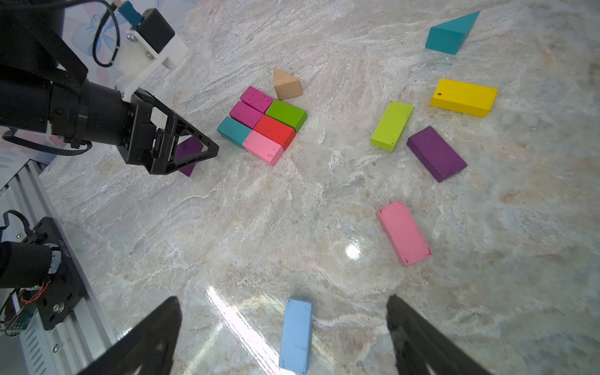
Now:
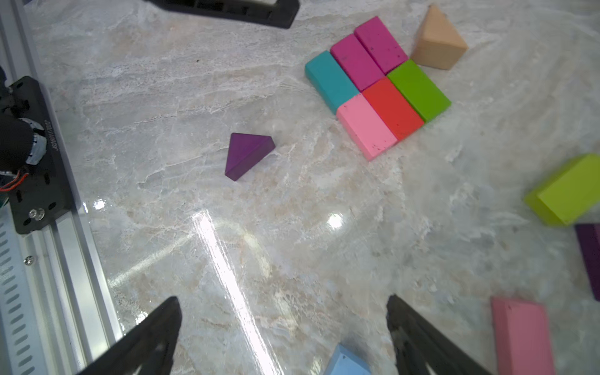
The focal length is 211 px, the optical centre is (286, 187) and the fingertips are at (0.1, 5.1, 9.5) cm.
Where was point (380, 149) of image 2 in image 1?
[273, 155]
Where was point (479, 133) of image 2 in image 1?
[332, 119]
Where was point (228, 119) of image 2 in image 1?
[180, 183]
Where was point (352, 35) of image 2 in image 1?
[239, 101]
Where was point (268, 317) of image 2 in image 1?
[236, 303]
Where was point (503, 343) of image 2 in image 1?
[390, 238]
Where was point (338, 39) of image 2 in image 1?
[233, 107]
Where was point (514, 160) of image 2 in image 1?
[357, 124]
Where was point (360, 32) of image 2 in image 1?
[243, 97]
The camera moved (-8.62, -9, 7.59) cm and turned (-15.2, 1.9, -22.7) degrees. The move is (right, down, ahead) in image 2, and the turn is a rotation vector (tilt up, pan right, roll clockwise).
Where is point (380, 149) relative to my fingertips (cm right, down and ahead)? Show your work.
Match in image 1: (273, 155)
Lens distortion: small
Corrected for the turn = (273, 155) rotated by (15.2, -1.9, 22.7) degrees = (291, 91)
Parallax in x = 291 − 380 = -89 px
Pixels from centre = 291 − 286 = 5 px
Depth = (focal length × move right − pixels from centre × move ahead) ÷ parallax = (211 × (-8.62) − 5 × 7.59) ÷ (-89) = (-1818.82 − 37.95) ÷ (-89) = -1856.77 ÷ (-89) = 20.9 cm
Right of the camera ≈ 9.3 cm
Down from the camera ≈ -3.5 cm
From the fingertips = (right, down, depth) − fingertips = (9.3, -3.5, 20.9) − (0.1, 5.1, 9.5) = (9.2, -8.6, 11.4) cm
Between the fingers? no
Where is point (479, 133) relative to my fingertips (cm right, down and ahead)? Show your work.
Match in image 1: (332, 119)
Lens distortion: small
Corrected for the turn = (332, 119) rotated by (15.2, -1.9, 22.7) degrees = (367, 78)
Parallax in x = 367 − 479 = -112 px
Pixels from centre = 367 − 286 = 81 px
Depth = (focal length × move right − pixels from centre × move ahead) ÷ parallax = (211 × (-8.62) − 81 × 7.59) ÷ (-112) = (-1818.82 − 614.79) ÷ (-112) = -2433.61 ÷ (-112) = 21.7 cm
Right of the camera ≈ 20.0 cm
Down from the camera ≈ -5.3 cm
From the fingertips = (right, down, depth) − fingertips = (20.0, -5.3, 21.7) − (0.1, 5.1, 9.5) = (19.9, -10.4, 12.2) cm
Between the fingers? no
